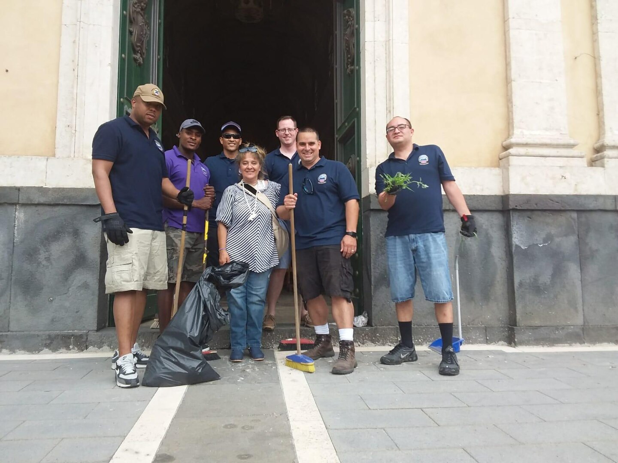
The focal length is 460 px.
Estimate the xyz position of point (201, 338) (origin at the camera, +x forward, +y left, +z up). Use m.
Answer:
(3.36, 0.77, -0.78)

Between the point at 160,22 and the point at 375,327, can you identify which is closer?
the point at 375,327

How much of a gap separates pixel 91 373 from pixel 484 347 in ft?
11.9

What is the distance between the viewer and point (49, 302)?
14.5 feet

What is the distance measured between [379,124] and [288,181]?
5.00 feet

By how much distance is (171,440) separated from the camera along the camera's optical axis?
89.4 inches

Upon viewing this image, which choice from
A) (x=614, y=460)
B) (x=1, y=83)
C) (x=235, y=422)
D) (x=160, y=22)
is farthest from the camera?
(x=160, y=22)

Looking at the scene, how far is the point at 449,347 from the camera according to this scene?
369cm

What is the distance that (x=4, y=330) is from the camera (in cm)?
438

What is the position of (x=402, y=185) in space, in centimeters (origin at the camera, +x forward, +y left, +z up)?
(358, -72, 36)

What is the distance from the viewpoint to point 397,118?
154 inches

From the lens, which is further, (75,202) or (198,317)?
(75,202)

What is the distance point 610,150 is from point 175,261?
479cm

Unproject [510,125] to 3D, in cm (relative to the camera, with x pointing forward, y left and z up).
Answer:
(517, -225, 118)

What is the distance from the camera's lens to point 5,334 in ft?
14.2

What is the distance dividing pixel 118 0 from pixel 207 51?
8300 millimetres

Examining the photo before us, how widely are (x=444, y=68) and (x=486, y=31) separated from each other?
0.68 meters

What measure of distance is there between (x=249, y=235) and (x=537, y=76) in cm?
373

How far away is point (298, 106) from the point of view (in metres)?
14.8

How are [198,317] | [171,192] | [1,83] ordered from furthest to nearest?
[1,83] > [171,192] > [198,317]

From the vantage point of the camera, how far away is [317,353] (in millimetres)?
3961

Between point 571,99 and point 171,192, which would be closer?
point 171,192

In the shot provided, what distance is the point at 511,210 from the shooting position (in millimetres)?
4887
